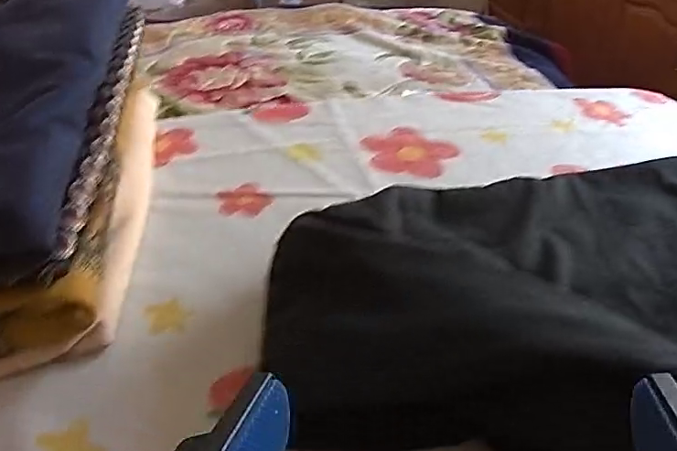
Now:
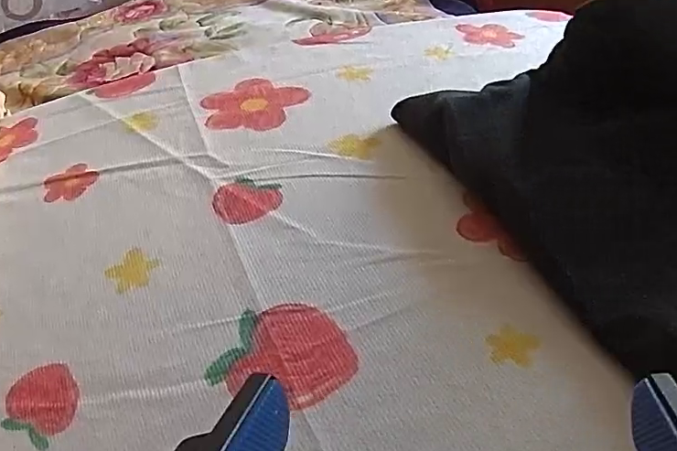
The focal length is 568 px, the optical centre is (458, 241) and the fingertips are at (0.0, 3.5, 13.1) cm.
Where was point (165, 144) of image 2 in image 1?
[333, 179]
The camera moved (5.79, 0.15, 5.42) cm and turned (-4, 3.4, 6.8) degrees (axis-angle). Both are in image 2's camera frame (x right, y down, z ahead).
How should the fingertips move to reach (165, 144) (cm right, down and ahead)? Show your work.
Same point in image 1: (333, 179)
Lens distortion: too large to triangulate
Depth ≈ 27.7 cm
Right of the camera ≈ -16.0 cm
Down from the camera ≈ -5.3 cm
From the fingertips = (right, down, depth) - fingertips = (-16.0, -5.3, 27.7) - (0.0, 3.5, 13.1) = (-16.0, -8.8, 14.6) cm
Between the fingers? no
